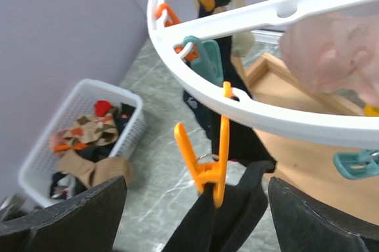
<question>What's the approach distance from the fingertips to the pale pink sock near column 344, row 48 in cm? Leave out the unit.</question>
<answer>30.3</answer>
